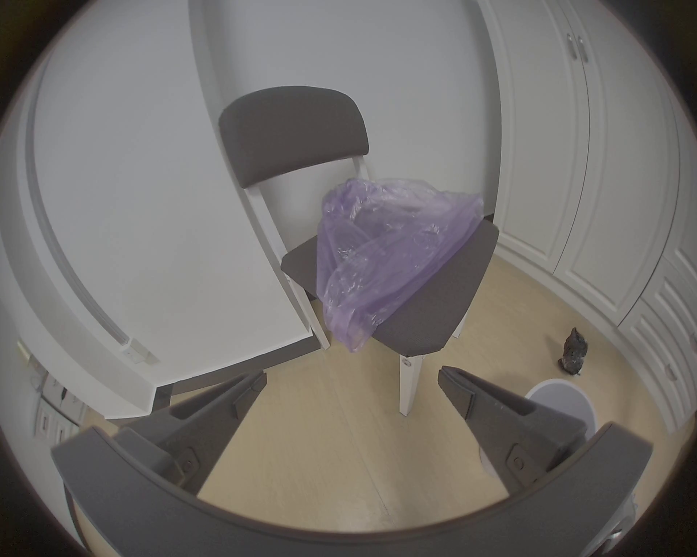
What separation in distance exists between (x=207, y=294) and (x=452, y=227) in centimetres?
60.0

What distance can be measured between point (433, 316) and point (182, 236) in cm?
52.9

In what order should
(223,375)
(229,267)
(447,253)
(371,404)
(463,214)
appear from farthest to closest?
(223,375)
(371,404)
(229,267)
(463,214)
(447,253)

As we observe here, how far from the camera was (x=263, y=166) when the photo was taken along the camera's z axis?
1.064 feet

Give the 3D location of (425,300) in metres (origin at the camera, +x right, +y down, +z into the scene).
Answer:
(0.101, 0.028, 0.232)

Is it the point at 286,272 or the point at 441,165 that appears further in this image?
the point at 441,165

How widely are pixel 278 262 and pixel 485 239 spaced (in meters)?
0.48

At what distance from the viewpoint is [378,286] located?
0.21 meters

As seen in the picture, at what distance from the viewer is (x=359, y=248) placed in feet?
0.85

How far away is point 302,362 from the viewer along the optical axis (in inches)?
26.28

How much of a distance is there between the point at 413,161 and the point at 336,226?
70.1cm

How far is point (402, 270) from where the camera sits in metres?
0.23

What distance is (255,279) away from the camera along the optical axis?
1.543 feet

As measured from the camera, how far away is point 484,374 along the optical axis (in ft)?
1.58

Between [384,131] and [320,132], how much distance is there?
1.311 feet

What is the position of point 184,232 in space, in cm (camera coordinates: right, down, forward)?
(-37.9, -10.8, 34.2)

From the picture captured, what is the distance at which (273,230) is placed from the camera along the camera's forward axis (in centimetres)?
40.4

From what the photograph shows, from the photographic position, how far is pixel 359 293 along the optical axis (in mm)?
210

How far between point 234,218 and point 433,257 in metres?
0.41

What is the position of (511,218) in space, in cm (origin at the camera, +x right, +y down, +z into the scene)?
(80.6, -29.9, 71.1)

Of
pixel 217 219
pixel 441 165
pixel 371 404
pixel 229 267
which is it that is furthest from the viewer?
pixel 441 165

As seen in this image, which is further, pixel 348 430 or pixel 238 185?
pixel 348 430

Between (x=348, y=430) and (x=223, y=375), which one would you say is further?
(x=223, y=375)
